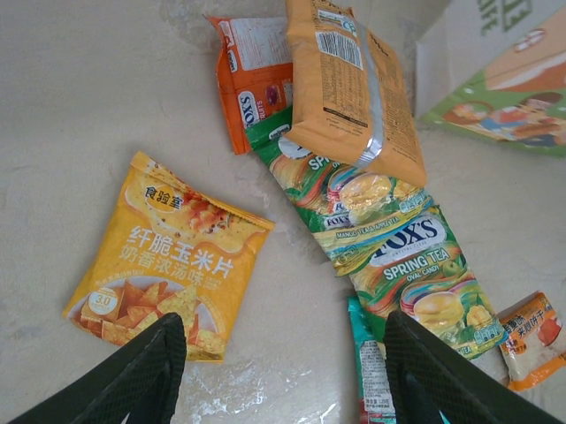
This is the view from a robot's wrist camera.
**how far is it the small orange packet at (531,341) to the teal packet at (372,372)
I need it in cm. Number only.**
20.1

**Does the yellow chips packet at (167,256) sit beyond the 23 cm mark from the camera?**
Yep.

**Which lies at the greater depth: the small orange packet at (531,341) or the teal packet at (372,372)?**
small orange packet

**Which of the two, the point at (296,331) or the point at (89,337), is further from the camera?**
point at (296,331)

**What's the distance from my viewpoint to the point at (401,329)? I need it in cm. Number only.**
8.2

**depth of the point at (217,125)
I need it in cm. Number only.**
33.5

